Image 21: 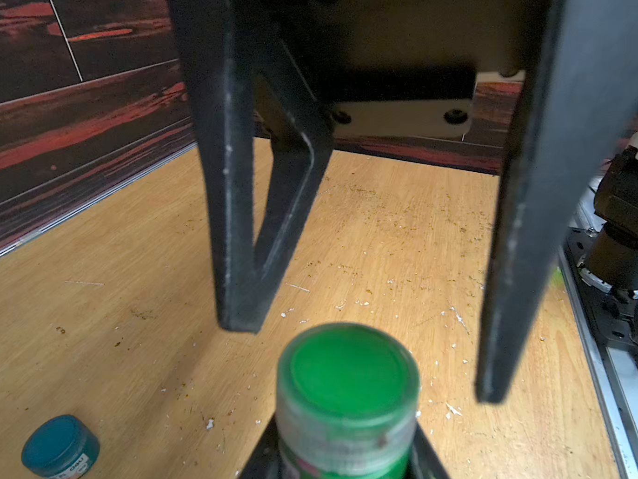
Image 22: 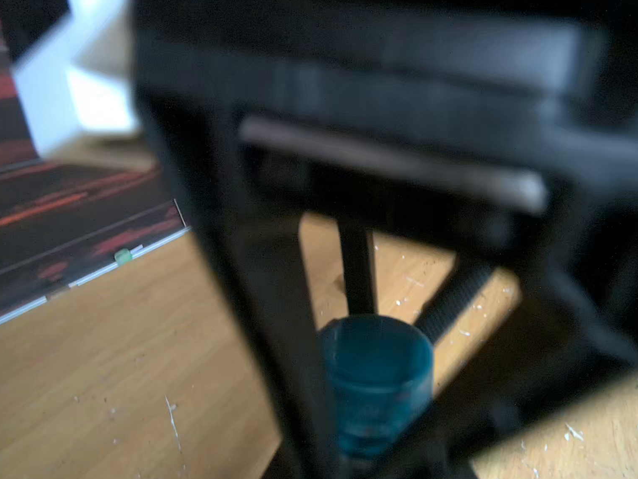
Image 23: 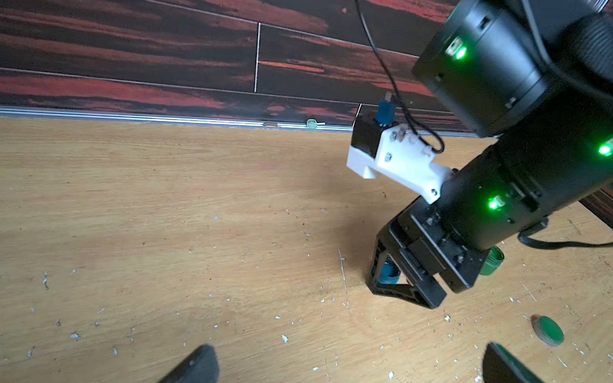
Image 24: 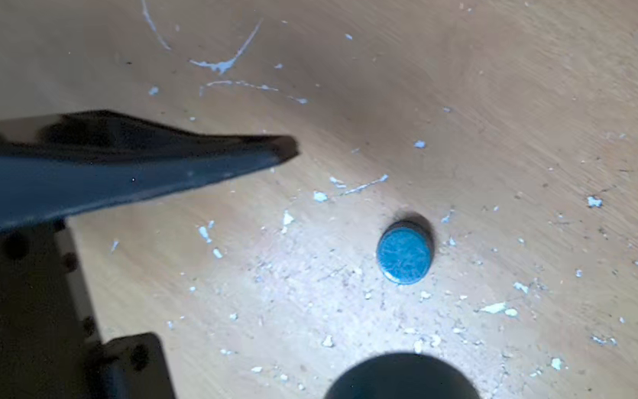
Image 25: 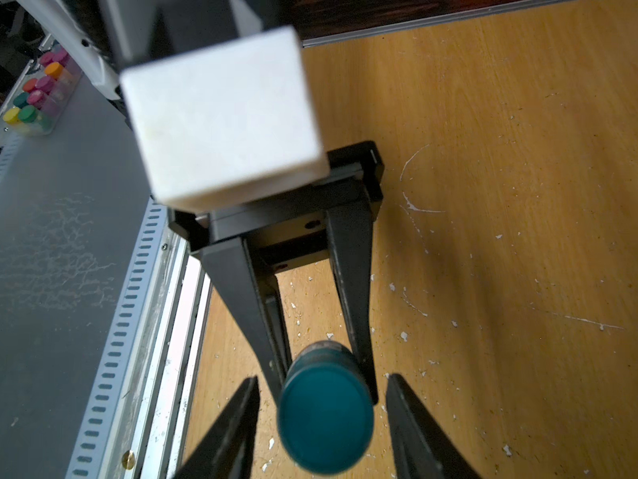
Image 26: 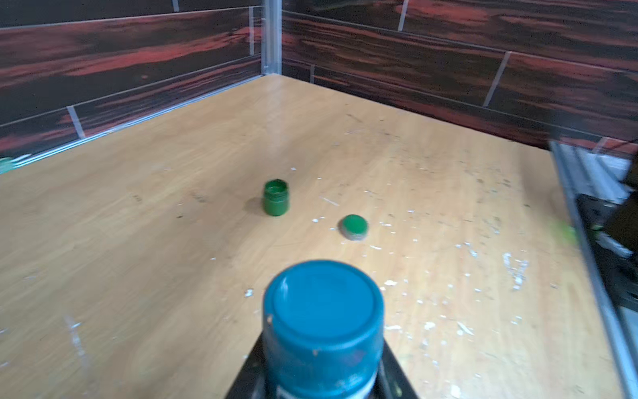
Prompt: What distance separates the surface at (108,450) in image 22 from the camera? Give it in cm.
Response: Depth: 25.8 centimeters.

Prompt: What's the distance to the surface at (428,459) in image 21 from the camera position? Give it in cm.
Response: Maybe 7.2 centimeters.

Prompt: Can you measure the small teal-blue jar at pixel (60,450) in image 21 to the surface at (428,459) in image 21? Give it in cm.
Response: Close to 26.0 centimeters.

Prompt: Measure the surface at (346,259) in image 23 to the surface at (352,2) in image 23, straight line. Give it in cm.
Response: roughly 38.6 centimeters

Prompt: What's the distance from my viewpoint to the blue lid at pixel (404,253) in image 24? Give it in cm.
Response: It's roughly 30.0 centimeters from the lens.

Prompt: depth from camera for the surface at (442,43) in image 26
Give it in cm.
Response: The camera is 58.9 centimeters from the surface at (442,43) in image 26.

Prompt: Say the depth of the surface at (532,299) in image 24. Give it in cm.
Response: Depth: 29.2 centimeters.

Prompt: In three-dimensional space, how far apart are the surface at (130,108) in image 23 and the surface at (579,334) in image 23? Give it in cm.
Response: I get 73.3 centimeters.

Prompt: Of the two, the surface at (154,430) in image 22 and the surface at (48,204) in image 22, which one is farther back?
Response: It would be the surface at (48,204) in image 22.

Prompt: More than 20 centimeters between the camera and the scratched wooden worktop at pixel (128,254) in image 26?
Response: Yes.

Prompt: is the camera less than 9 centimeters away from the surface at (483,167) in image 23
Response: No.

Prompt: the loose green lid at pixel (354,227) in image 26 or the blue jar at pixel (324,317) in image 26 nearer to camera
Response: Closer: the blue jar

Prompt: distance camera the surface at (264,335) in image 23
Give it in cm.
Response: Around 26.0 centimeters.

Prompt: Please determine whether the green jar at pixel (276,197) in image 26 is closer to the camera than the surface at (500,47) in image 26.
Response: Yes.

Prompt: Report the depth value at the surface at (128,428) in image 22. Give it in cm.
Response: 27.0 centimeters, roughly.

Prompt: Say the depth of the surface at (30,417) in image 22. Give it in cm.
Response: It's 29.7 centimeters away.

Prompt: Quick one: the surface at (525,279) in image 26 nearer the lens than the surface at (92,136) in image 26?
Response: Yes.

